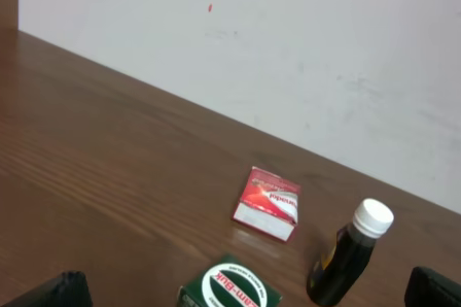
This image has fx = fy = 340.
Input: To line the hand up with the green Zam-Buk box at [227, 301], how far left or right, and how far up or down? No need to be exact.
Output: Left by 1 cm / down by 13 cm
Input: how much further forward from fingertips to the red box at [266, 209]
No need to be exact.
Output: 24 cm
Input: How much do the fingers need to go left or right to get in line with the white cap? No need to be exact.
Output: Right by 11 cm
Input: Am I, at my fingertips, closer than 10 cm to the dark bottle?
Output: Nope
